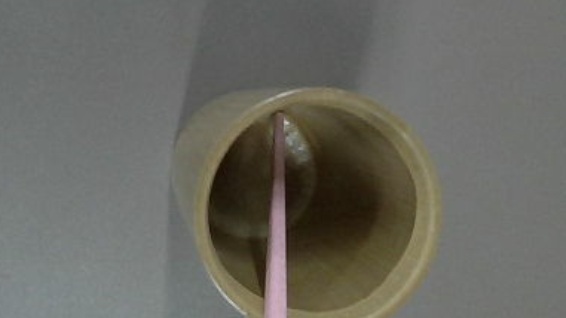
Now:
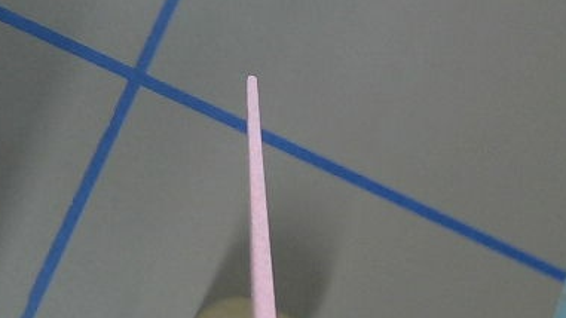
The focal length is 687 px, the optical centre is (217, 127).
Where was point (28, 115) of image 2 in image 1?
out of view
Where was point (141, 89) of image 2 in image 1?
out of view
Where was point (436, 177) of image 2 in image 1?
out of view
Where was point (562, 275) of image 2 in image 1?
out of view
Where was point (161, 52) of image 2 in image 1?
out of view
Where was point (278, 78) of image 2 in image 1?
out of view
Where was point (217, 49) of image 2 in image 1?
out of view
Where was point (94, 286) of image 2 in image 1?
out of view
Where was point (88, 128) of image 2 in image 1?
out of view
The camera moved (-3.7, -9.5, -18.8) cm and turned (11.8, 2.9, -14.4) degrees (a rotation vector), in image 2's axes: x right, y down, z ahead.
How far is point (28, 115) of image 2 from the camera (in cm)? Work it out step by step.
Same point in image 1: out of view, so can't triangulate
Depth ~ 51.5 cm
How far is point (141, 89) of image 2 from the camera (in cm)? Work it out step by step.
Same point in image 1: out of view, so can't triangulate
Depth ~ 53.4 cm
